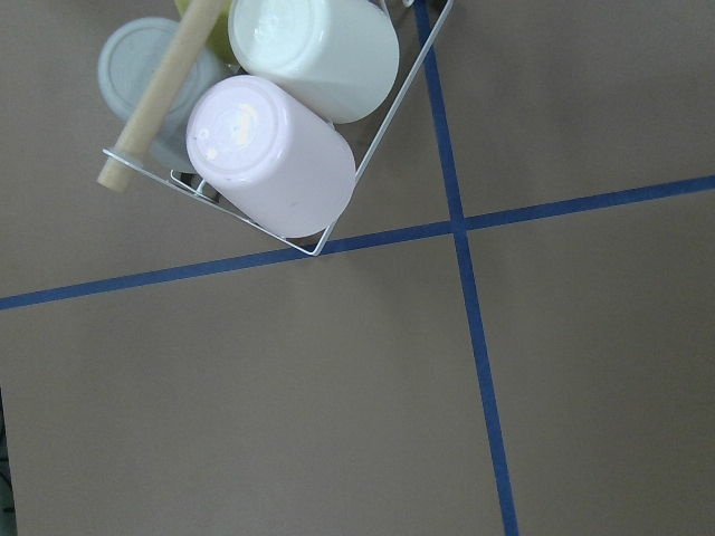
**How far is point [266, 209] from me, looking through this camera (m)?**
0.268

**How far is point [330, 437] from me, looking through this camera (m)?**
0.399

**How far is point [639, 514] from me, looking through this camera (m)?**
0.367

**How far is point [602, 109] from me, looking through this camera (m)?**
0.381

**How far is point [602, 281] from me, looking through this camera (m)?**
0.376

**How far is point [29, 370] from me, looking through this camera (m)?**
0.434

